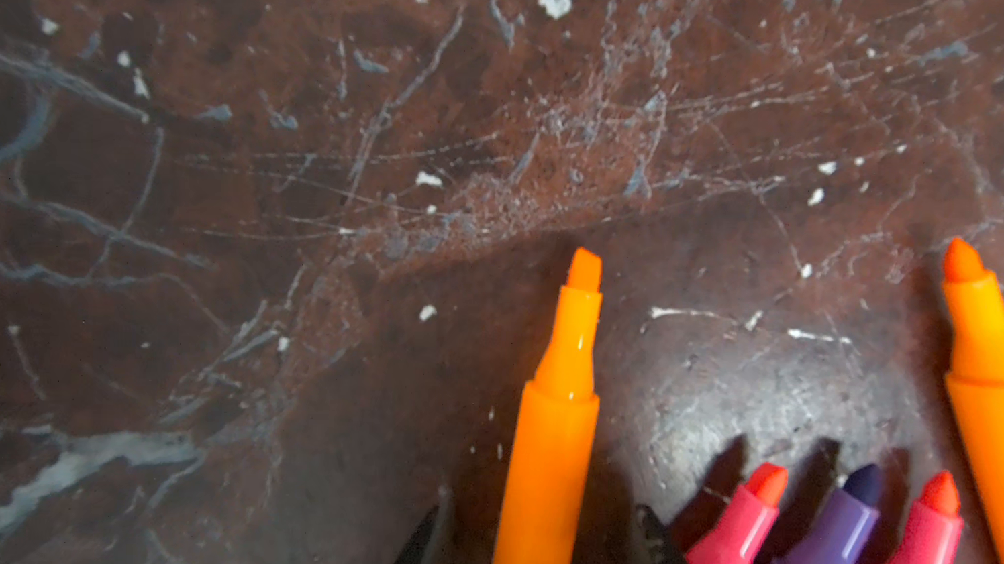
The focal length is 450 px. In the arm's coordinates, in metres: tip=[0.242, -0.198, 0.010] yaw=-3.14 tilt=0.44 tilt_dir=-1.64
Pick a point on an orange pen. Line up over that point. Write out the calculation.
Orange pen: at (559, 401)
Spot straight below the gripper: (541, 529)
Error right in the image: about 0.003 m
Error up in the image: about 0.029 m
Image right, in the arm's axes = (cos(yaw), sin(yaw)) = (cos(-3.14), sin(-3.14)) = (-1.000, -0.002)
Image up, in the arm's axes = (-sin(yaw), cos(yaw)) = (0.002, -1.000)
Move = error right * image right + error up * image up = 0.003 * (-1.000, -0.002) + 0.029 * (0.002, -1.000) = (-0.003, -0.029) m
New position = tip + move = (0.242, -0.198) + (-0.003, -0.029) = (0.239, -0.227) m
Length of the move = sqrt((-0.003)^2 + (-0.029)^2) = 0.029 m
Already lined up (within 0.02 m)? 0.029 >= 0.02, so no
